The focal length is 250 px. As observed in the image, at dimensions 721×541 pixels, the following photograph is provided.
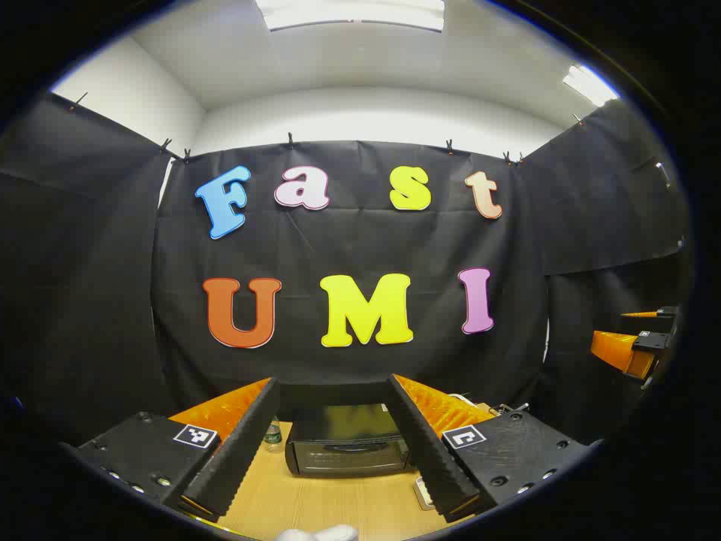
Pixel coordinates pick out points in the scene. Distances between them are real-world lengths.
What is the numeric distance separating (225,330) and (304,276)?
366 millimetres

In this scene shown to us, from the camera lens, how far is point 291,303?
802 mm

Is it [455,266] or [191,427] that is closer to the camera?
[191,427]

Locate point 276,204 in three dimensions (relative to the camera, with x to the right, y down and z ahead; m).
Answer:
(-0.330, -0.302, 0.876)

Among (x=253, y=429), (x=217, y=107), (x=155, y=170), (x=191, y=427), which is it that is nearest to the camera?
(x=191, y=427)

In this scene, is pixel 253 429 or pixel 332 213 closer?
pixel 253 429

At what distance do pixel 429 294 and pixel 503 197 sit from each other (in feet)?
2.080

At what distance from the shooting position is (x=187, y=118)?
901mm

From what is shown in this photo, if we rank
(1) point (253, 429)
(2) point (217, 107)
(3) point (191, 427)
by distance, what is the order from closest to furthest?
(3) point (191, 427), (1) point (253, 429), (2) point (217, 107)

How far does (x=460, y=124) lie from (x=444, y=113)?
0.120 m

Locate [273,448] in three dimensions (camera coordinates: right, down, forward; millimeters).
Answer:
(-219, 551, 445)

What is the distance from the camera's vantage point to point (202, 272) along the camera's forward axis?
29.60 inches

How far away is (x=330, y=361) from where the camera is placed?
77.0 centimetres

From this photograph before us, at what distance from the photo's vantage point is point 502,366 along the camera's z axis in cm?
83.4

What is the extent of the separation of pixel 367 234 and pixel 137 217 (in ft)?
3.015

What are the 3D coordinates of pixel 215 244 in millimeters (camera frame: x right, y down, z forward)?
(-549, -116, 789)

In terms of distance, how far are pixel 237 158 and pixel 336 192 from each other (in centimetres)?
51.0

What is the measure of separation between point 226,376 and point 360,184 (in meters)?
0.998

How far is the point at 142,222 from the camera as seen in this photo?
61.0cm

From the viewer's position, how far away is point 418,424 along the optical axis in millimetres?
84

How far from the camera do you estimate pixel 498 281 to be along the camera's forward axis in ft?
2.871

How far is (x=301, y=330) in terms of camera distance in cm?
78.3

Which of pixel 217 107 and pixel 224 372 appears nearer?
pixel 224 372
